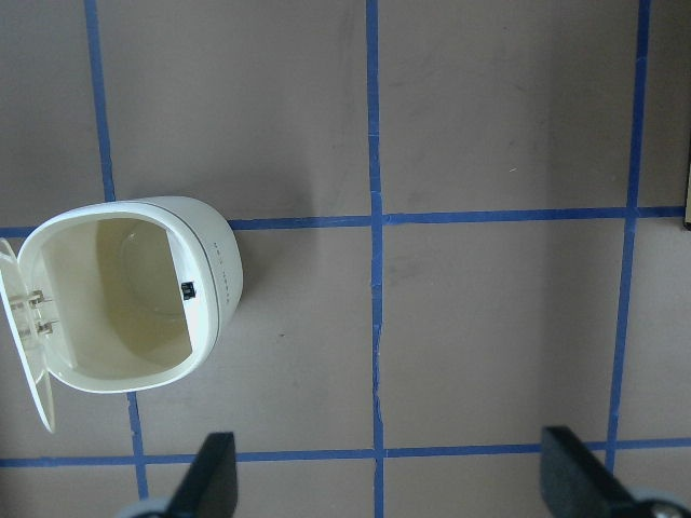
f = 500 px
the point at column 198, row 94 depth: 437 mm.
Euclidean distance the point at column 371, row 162 to the point at column 238, row 236: 141 mm.
depth at the point at column 409, row 51: 431 mm.
